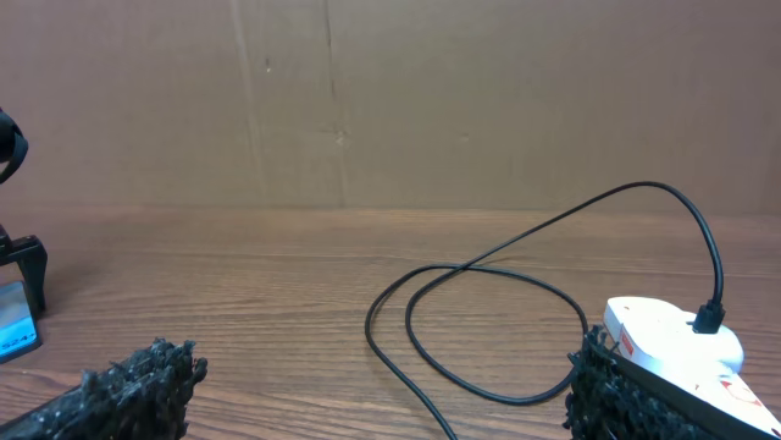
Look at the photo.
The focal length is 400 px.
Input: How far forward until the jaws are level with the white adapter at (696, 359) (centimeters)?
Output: 12.6 centimeters.
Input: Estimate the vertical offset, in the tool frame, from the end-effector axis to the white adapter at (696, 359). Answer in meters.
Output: 0.121 meters down.
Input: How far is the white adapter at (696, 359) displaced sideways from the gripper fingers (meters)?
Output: 0.203 meters right.
